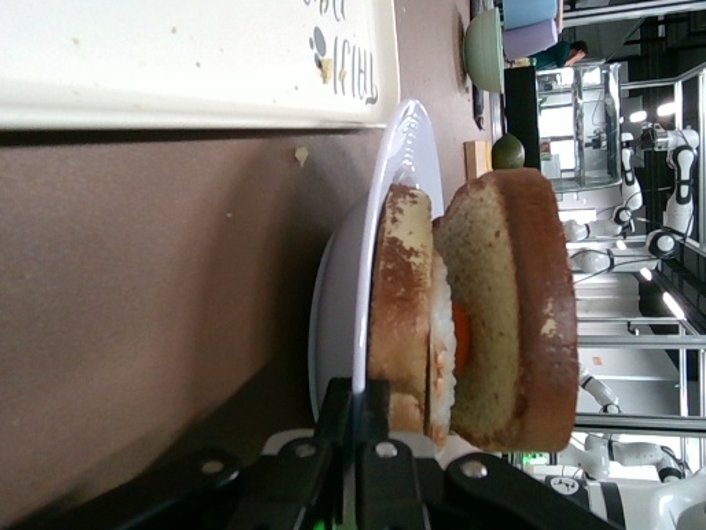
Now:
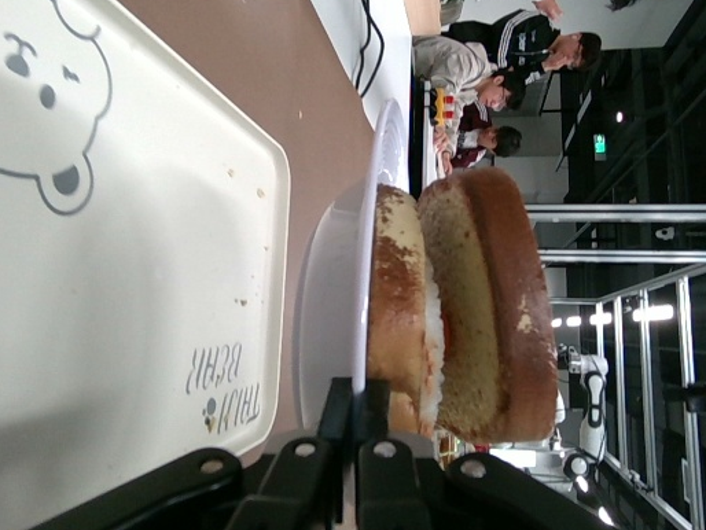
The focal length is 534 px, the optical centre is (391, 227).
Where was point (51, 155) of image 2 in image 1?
out of view
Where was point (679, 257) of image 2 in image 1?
out of view
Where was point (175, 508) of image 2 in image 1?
on the gripper
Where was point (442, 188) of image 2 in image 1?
moved
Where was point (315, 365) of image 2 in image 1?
moved
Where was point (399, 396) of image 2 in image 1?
moved
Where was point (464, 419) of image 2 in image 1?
moved
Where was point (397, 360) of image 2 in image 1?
moved
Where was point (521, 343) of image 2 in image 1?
moved
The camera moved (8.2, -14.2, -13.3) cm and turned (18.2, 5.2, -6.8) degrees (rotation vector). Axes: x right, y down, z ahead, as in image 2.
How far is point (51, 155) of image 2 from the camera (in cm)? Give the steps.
In image 1: out of view, so can't triangulate
Estimated depth ~ 24.4 cm
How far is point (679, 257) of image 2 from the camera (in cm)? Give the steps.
In image 1: out of view, so can't triangulate
Estimated depth ~ 194.6 cm
